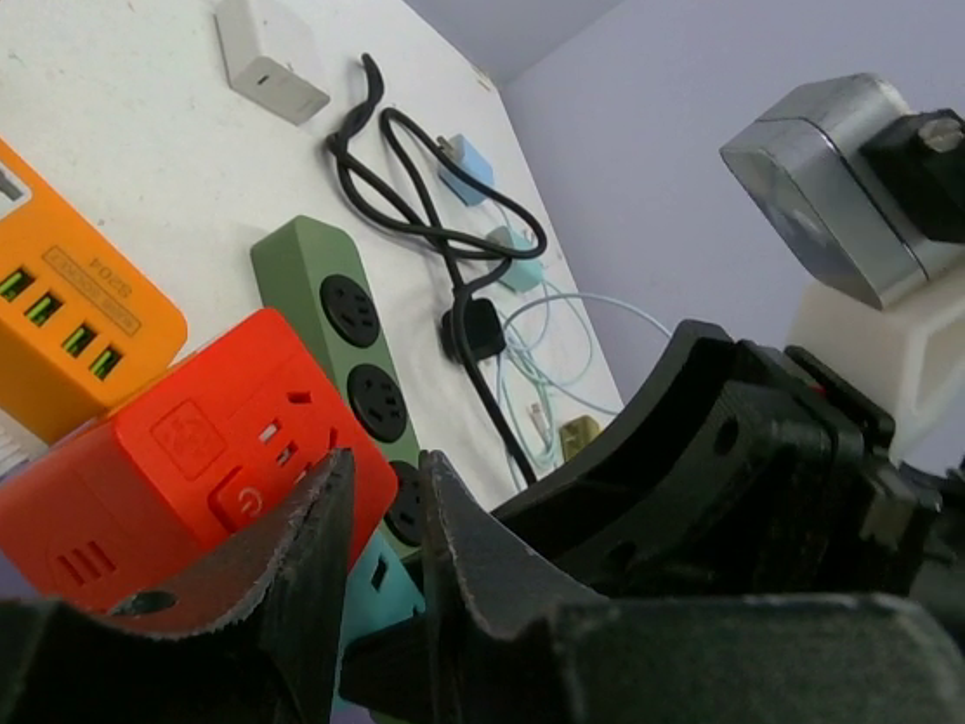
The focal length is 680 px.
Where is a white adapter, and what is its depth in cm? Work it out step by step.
Position in the image: (273, 59)
Endpoints: (218, 5), (321, 108)
Apparent size = √((321 - 218)² + (108 - 5)²) = 146 px
Physical size ≈ 7.8 cm
Depth = focal length × physical size / apparent size = 680 × 7.8 / 146 = 36.3 cm
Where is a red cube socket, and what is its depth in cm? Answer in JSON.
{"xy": [172, 473], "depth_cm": 12.9}
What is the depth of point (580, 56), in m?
0.835
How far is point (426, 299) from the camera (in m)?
0.437
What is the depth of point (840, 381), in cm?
14.4
